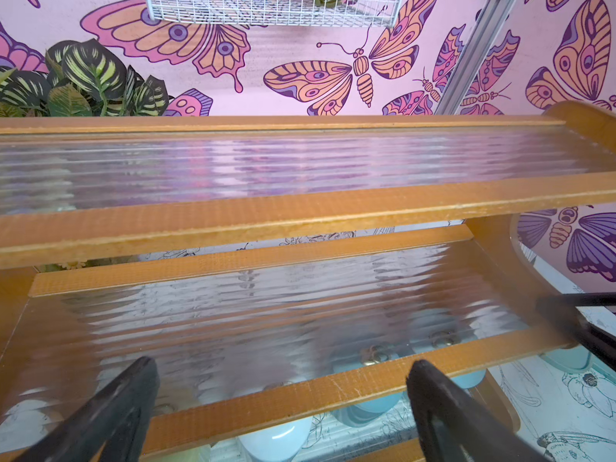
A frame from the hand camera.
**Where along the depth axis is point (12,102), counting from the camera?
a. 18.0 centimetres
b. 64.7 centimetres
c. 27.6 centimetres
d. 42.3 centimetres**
c.

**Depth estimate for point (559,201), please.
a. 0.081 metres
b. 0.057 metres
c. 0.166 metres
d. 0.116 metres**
c.

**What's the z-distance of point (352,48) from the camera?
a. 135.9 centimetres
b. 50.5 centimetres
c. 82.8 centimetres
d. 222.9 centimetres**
b.

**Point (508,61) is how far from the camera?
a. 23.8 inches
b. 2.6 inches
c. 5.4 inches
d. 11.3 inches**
a.

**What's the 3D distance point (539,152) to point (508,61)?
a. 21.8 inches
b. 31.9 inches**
a.

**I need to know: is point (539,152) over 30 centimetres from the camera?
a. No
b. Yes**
a.

